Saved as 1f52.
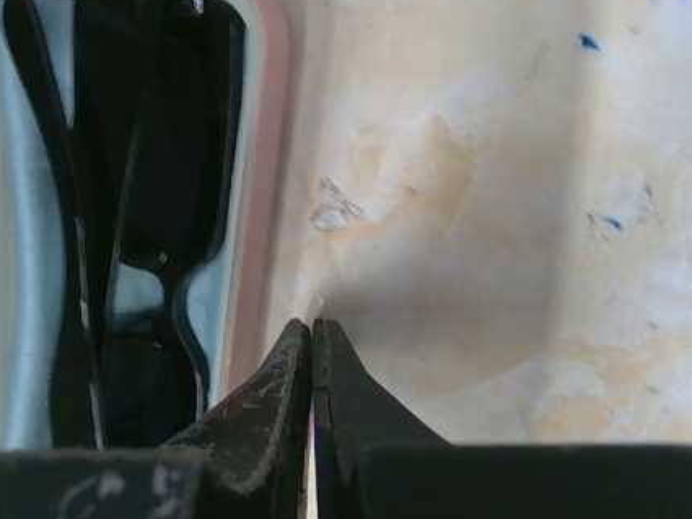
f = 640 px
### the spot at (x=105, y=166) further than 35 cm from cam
No

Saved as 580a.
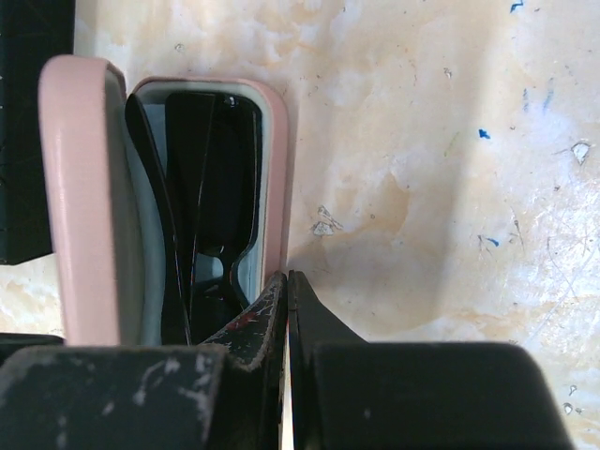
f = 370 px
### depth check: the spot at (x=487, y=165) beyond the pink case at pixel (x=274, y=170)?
No

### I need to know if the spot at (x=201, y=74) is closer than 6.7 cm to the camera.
No

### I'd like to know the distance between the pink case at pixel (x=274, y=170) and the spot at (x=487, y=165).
7.2 cm

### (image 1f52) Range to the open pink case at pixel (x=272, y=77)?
13.4 cm

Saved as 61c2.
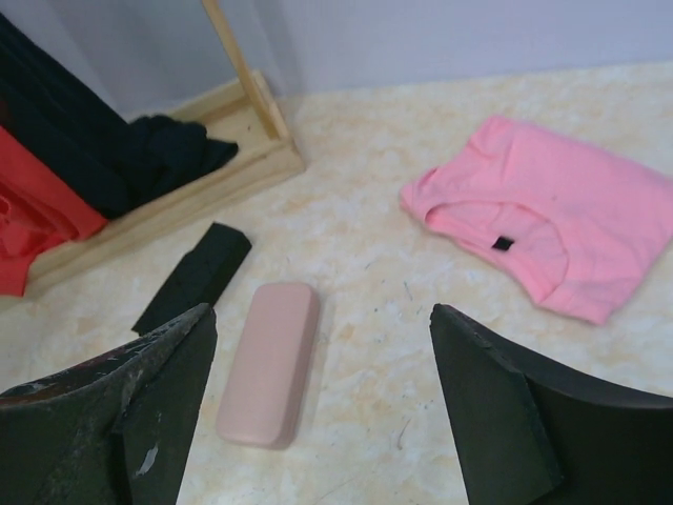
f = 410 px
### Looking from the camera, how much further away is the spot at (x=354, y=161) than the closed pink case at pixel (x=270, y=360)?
17.8 cm

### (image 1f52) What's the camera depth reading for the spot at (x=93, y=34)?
13.6 cm

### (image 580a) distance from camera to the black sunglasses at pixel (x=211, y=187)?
14.2 cm

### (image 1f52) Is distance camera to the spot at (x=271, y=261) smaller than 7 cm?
No

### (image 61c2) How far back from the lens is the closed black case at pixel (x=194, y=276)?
47.4 cm

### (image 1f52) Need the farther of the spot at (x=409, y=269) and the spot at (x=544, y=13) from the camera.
The spot at (x=409, y=269)

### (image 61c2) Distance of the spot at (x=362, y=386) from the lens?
38.6 cm

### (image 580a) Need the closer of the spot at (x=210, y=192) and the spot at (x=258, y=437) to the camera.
The spot at (x=258, y=437)

